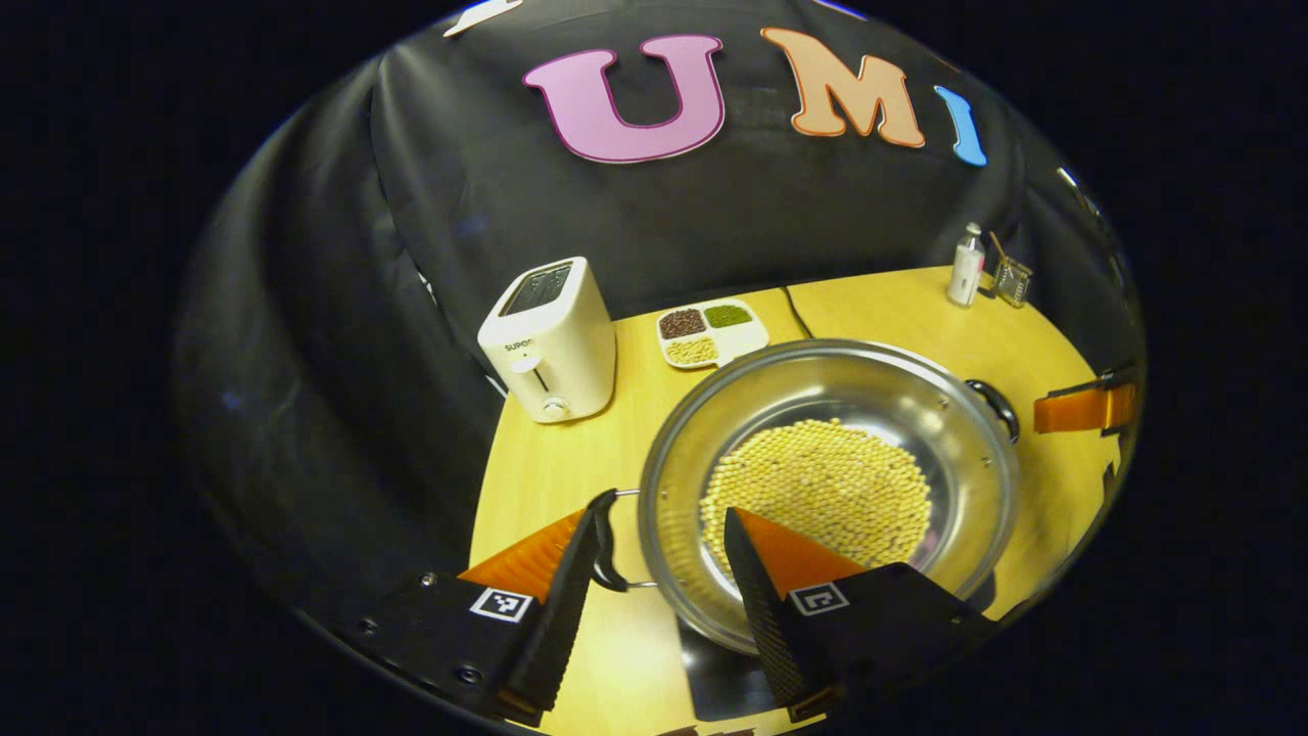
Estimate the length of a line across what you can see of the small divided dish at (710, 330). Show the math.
Physical span: about 15.7 cm
Edges: (660, 344), (761, 324)
Span in the image = sqrt((761 - 660)^2 + (344 - 324)^2) = 103 px
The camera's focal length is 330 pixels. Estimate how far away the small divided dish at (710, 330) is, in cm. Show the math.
Depth = focal length * physical span / span in the image = 330 * 15.7 / 103 = 50.3 cm
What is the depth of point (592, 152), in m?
0.390
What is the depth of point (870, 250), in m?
0.503
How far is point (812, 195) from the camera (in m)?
0.434
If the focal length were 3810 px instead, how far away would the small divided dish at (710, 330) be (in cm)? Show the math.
Depth = focal length * physical span / span in the image = 3810 * 15.7 / 103 = 580.7 cm
